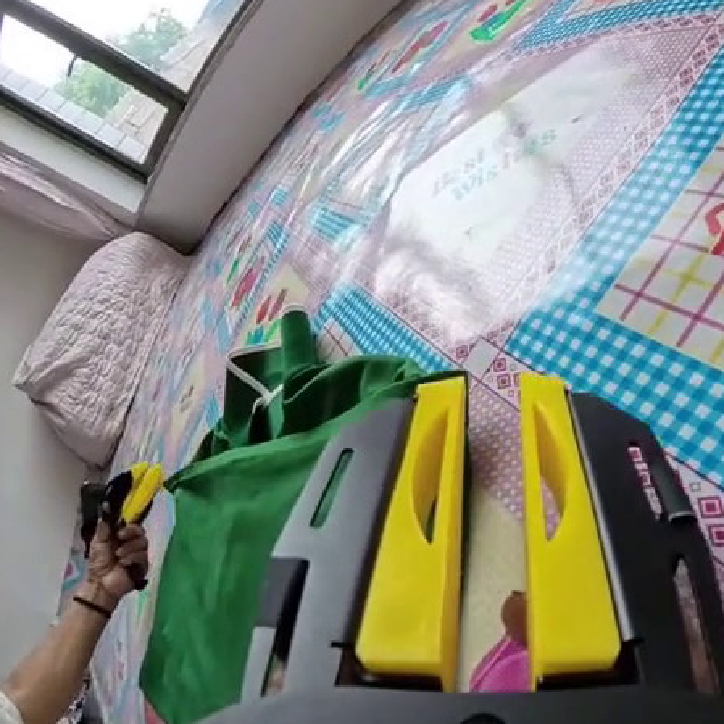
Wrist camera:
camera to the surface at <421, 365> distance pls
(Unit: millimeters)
Roughly 331 millimeters from the viewpoint.
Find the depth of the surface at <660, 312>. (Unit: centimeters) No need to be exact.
It's roughly 19 centimeters from the lens.
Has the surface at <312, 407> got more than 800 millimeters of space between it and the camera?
Nope
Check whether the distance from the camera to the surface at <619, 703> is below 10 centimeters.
Yep
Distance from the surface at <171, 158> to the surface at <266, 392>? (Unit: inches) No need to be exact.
Roughly 77 inches in a straight line.
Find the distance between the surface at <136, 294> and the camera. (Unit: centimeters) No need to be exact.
The depth is 232 centimeters.
